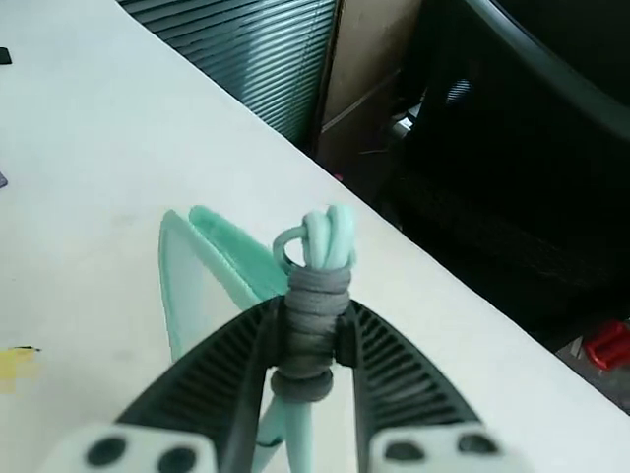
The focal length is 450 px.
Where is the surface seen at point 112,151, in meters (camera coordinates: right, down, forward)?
(-0.207, -0.083, 0.471)

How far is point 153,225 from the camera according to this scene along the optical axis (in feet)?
1.425

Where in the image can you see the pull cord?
(313, 296)

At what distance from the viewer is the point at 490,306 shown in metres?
0.478

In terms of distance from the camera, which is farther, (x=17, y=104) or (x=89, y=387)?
(x=17, y=104)

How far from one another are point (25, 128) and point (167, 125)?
5.49 inches

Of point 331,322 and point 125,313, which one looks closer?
point 331,322

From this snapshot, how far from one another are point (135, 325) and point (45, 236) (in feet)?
0.383

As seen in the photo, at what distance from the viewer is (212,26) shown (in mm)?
859

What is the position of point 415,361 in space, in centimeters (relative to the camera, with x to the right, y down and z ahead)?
(2.4, 3.0, 10.3)

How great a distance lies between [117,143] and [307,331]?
0.424 m

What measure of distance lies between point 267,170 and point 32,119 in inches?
9.69

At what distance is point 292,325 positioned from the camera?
128 millimetres

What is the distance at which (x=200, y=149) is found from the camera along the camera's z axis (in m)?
0.503

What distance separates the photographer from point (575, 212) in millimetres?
581

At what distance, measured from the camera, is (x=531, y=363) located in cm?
45.2

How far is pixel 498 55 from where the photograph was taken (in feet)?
1.638

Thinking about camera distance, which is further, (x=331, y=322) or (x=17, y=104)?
(x=17, y=104)
